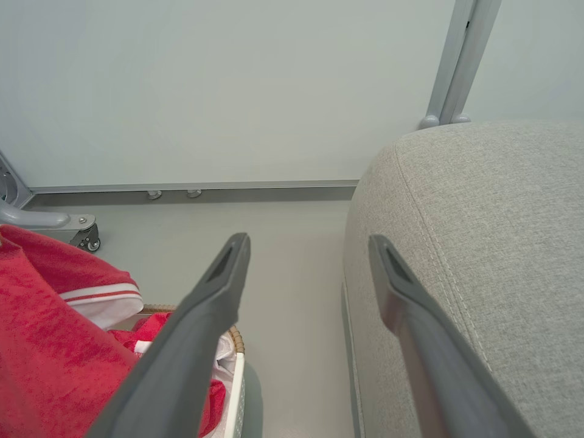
### The spot at pixel (288, 69) and the spot at pixel (268, 196): how much farther off is the second one, in meters?
0.256 m

### How far off is the spot at pixel (507, 314) from whoever took this picture, in meters?
0.179 m

### Assess if the spot at pixel (118, 233) is at a larger distance from the camera than the spot at pixel (198, 31).
yes

### Tell me how far it is between the spot at pixel (288, 69) and the spot at pixel (198, 31). (in meters)
0.167 m

### How much depth separates the spot at pixel (199, 86) from the spot at pixel (230, 209), in meters?
0.201 m

### Between the spot at pixel (230, 209) and the spot at pixel (118, 233), what's the distance, in meters?
0.276 m

